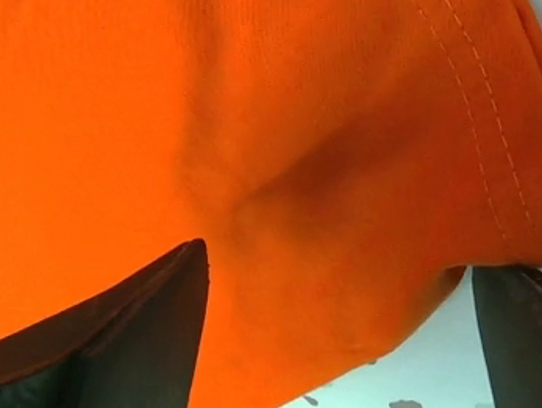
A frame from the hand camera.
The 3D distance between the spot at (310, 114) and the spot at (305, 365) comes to 8.1 cm.
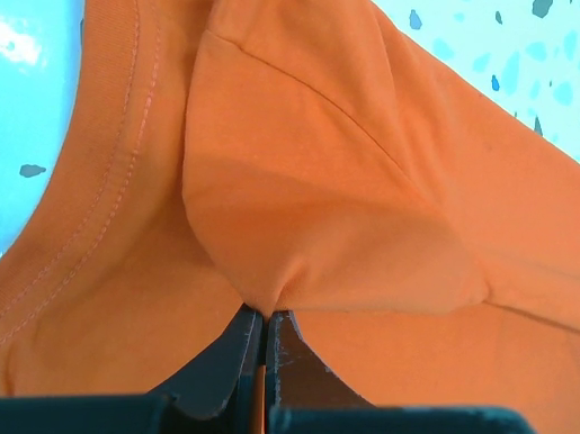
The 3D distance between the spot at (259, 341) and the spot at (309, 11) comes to 14.4 cm.
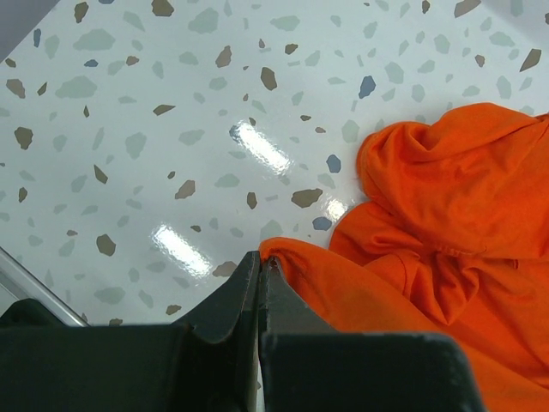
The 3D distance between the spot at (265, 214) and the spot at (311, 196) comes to 4.1 cm.
